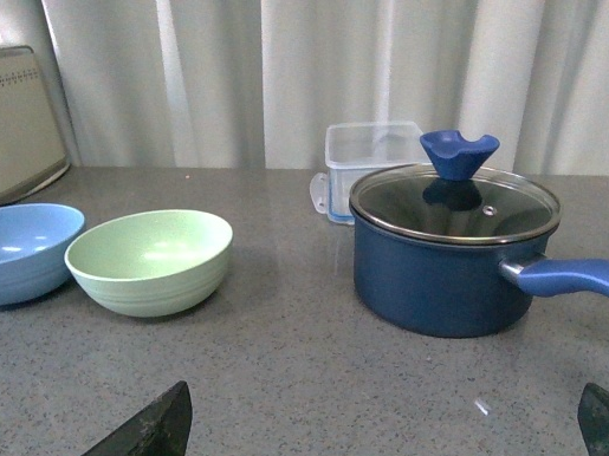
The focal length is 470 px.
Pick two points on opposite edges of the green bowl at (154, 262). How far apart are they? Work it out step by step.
True size ≈ 12.6 cm
Edge pixels: (66, 264), (228, 264)
Size in pixels = 228 − 66 = 162 px
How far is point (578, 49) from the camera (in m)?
0.659
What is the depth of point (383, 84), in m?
0.681
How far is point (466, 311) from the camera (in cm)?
35.5
